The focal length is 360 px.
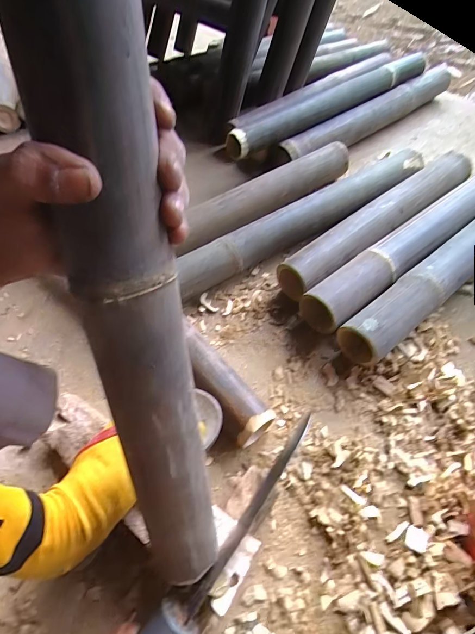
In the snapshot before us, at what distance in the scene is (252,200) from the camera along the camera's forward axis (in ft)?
2.135

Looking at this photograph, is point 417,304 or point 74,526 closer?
point 74,526

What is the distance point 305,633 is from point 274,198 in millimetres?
606

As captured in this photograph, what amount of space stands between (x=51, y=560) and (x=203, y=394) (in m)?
0.202

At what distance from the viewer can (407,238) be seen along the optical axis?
1.877 feet

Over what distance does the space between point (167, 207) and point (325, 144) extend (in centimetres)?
65.1

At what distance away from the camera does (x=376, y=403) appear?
493 millimetres

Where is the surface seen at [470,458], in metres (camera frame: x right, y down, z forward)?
(0.285, 0.174, 0.442)

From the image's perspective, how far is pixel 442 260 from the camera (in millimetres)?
532

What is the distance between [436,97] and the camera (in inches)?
33.74

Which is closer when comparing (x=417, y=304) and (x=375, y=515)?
(x=375, y=515)

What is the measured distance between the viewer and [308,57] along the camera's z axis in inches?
29.97

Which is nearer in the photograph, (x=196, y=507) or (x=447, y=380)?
(x=196, y=507)

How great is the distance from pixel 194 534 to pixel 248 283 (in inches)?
16.30

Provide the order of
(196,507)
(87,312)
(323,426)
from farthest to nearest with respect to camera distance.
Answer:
(323,426) → (196,507) → (87,312)

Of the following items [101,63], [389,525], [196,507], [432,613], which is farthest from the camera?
[389,525]

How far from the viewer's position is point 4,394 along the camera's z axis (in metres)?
0.196

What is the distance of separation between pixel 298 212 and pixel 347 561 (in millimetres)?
505

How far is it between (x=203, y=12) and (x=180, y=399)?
95.9cm

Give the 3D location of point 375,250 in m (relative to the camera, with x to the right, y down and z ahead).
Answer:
(0.214, -0.102, 0.558)

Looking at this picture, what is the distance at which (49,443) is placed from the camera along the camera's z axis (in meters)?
0.459

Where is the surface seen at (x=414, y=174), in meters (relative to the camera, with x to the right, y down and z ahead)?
(0.323, -0.259, 0.657)

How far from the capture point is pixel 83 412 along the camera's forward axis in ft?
1.533
